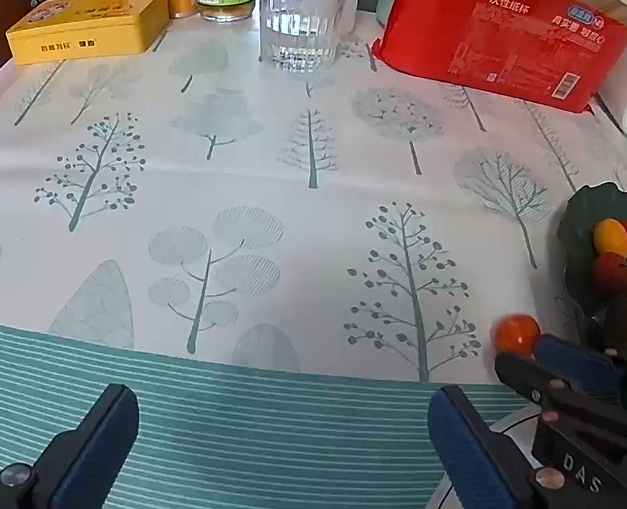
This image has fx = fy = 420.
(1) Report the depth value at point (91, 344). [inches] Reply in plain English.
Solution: Point (91, 344) is at a depth of 8.0 inches.
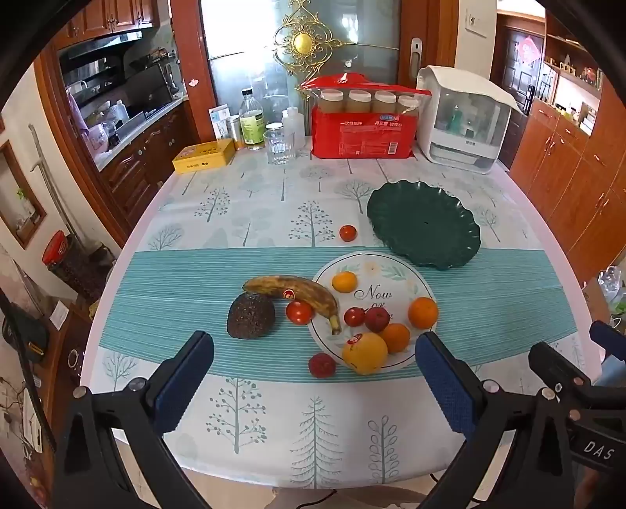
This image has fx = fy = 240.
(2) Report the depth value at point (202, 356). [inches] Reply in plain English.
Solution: Point (202, 356) is at a depth of 3.8 inches.
